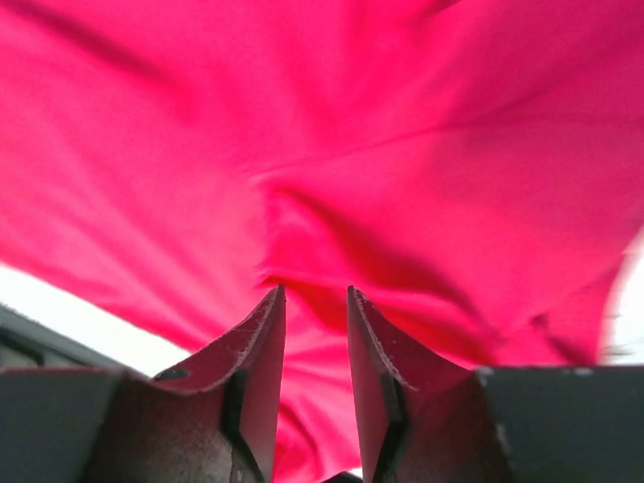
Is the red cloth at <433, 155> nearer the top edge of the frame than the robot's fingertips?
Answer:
yes
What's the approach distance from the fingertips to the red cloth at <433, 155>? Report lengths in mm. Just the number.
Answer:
68
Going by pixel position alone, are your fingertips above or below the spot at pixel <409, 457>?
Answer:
above
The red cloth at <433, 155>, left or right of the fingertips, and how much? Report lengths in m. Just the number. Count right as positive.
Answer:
0.055
